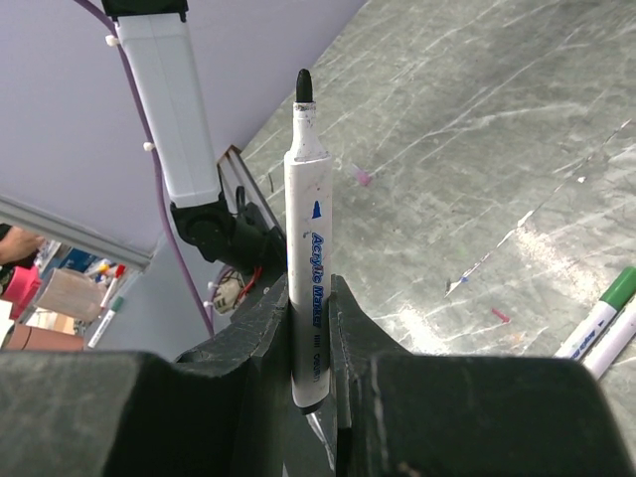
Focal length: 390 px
- When you look at this picture and think about how far things are from the camera, which would you say is nearer, pixel column 491, row 129 or pixel column 214, row 345?
- Pixel column 214, row 345
- Which one is closer to the lens, pixel column 461, row 109 or pixel column 178, row 318, in this image?
- Pixel column 461, row 109
- Guess how far pixel column 31, row 284 is from the lens. (in inches)
- 45.7 in
- Estimate how far from the lens pixel column 470, row 202 is. (in inches)
- 14.8 in
